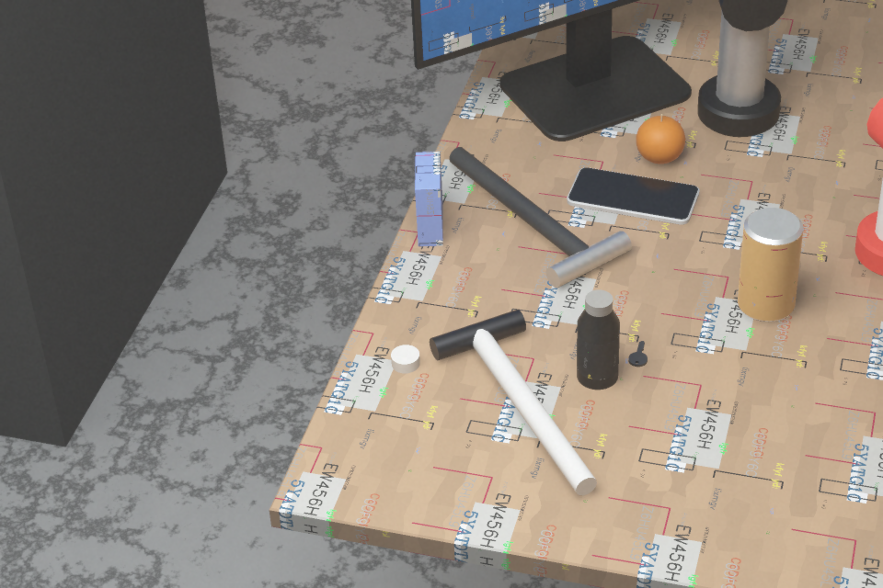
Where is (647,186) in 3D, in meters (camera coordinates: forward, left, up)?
(2.388, -0.257, 0.135)

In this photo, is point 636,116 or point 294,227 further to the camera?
point 294,227

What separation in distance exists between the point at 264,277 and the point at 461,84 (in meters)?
0.74

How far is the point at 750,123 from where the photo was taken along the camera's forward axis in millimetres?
2454

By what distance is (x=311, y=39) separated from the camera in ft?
14.23

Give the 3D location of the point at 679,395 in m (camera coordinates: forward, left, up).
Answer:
(2.113, -0.263, -0.112)

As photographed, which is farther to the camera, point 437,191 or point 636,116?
point 636,116

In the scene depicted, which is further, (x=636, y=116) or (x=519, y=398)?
(x=636, y=116)

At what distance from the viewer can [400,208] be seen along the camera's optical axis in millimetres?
3854

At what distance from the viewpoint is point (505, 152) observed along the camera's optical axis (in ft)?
8.09

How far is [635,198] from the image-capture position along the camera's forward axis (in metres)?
2.37

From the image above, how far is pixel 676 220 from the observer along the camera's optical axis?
2336 mm

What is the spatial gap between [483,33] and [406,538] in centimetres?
73.4

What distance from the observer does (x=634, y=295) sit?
7.361 ft

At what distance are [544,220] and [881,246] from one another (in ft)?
1.31

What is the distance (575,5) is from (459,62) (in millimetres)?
1797

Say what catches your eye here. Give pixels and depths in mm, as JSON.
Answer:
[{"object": "box", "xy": [429, 198], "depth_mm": 2278}, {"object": "can", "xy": [770, 264], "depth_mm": 2138}]

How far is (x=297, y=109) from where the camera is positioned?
4.13 m
